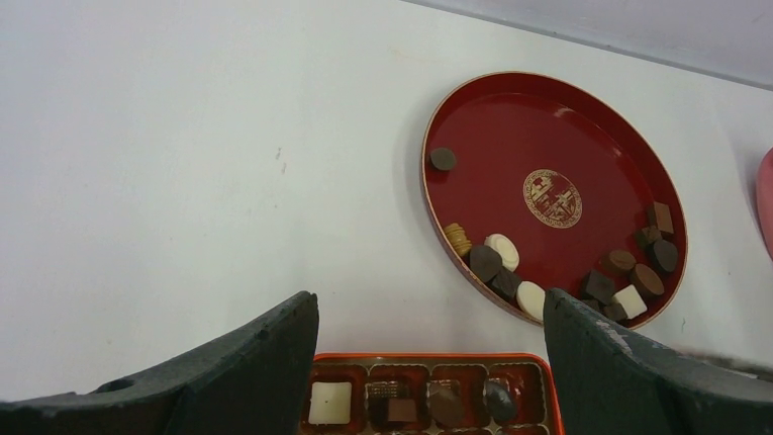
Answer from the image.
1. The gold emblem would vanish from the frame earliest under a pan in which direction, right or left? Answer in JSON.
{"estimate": "left"}
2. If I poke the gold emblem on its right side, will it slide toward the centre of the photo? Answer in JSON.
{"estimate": "yes"}
